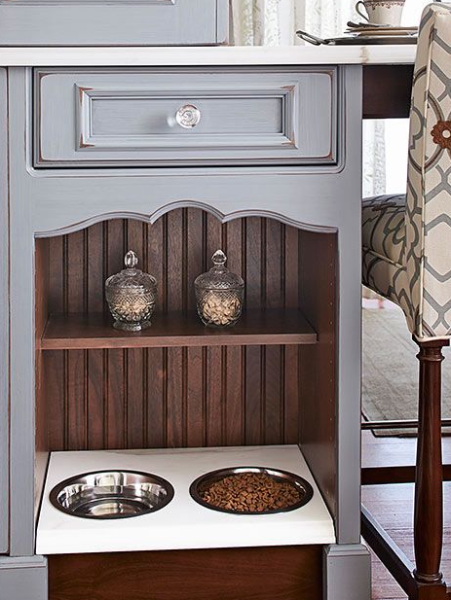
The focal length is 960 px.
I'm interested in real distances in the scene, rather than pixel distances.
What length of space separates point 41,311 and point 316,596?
2.13ft

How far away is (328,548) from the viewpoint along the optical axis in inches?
59.9

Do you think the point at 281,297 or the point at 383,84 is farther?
the point at 281,297

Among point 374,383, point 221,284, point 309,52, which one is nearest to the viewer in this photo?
point 309,52

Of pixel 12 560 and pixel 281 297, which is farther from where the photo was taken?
pixel 281 297

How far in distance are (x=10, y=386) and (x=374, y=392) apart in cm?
169

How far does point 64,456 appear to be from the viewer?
5.96 feet

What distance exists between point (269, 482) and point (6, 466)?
0.48 m

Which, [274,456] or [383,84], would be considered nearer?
[383,84]

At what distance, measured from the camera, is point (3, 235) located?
143cm

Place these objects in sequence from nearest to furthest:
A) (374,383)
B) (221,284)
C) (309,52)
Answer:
1. (309,52)
2. (221,284)
3. (374,383)

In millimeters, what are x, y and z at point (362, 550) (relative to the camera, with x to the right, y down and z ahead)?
(216, 396, 1518)

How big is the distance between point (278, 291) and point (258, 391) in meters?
0.20

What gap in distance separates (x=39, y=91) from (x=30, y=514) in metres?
0.64

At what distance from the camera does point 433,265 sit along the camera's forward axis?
51.2 inches

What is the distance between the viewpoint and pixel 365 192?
445 cm

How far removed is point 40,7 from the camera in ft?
4.79

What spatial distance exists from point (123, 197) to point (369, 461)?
3.65 ft

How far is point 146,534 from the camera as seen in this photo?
1505mm

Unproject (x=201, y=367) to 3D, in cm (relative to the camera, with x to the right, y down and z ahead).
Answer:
(-5, 13, 187)

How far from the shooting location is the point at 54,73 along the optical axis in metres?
1.41

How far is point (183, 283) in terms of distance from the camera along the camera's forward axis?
1.85 metres

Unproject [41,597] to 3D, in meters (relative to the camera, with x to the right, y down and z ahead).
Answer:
(-0.28, 0.46, 1.49)
